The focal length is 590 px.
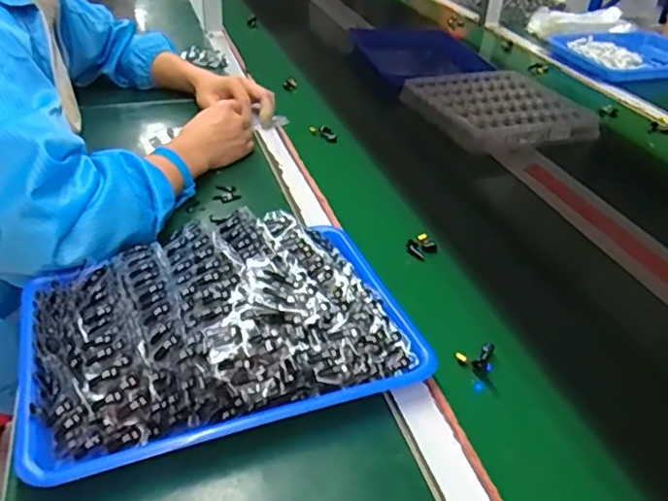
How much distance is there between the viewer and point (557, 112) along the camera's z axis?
0.990 metres

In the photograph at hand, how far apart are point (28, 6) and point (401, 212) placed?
28.85 inches

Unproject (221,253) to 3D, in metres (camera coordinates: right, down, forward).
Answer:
(-0.100, 0.003, 0.528)

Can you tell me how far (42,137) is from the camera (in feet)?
1.881

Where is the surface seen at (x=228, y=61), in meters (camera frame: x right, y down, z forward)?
(-0.213, -0.382, 1.200)

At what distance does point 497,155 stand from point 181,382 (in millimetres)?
612

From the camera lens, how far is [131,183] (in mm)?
647

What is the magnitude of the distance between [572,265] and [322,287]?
2.177 ft

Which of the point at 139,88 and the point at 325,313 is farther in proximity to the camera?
the point at 139,88

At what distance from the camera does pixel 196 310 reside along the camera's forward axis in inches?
19.05

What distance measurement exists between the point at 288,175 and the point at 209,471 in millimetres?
472

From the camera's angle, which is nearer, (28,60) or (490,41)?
(28,60)

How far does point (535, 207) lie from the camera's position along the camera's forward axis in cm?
107.3

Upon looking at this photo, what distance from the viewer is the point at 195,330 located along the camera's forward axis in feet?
1.527

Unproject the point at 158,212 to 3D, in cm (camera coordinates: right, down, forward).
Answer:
(-19.7, -4.3, 66.6)

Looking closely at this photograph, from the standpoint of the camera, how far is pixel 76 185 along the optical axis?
59.9 cm

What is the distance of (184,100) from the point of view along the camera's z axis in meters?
1.002

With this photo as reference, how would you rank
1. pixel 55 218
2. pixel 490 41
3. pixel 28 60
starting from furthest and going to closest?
pixel 490 41 > pixel 28 60 > pixel 55 218

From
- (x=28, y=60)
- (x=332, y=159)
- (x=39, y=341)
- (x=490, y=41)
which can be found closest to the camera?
(x=39, y=341)

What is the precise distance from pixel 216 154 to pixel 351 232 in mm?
458

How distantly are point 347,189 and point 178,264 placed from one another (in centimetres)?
69.0

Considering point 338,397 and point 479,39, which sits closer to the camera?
point 338,397

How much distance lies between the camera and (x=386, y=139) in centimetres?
115.1
